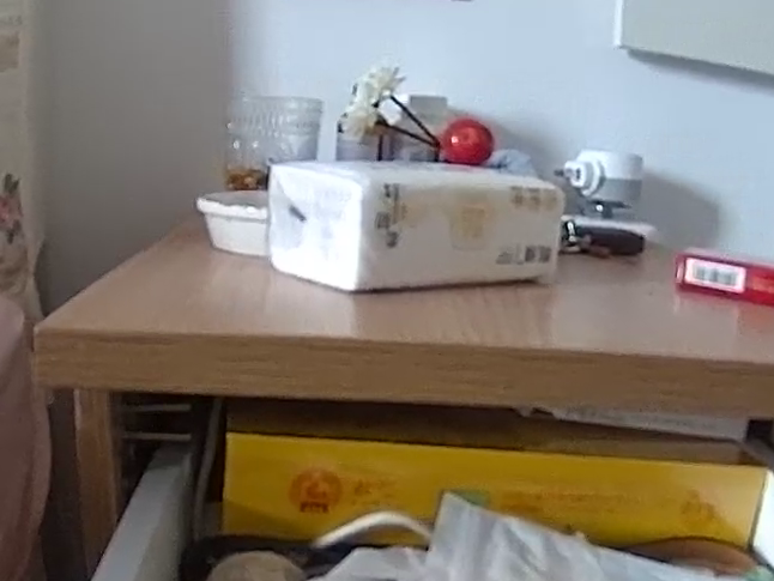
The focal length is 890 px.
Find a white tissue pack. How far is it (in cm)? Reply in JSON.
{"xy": [343, 222], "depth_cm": 41.1}
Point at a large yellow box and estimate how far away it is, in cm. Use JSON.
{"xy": [303, 465], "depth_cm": 39.1}
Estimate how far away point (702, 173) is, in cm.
79.1
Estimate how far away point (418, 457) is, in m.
0.396
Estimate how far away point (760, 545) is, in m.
0.432
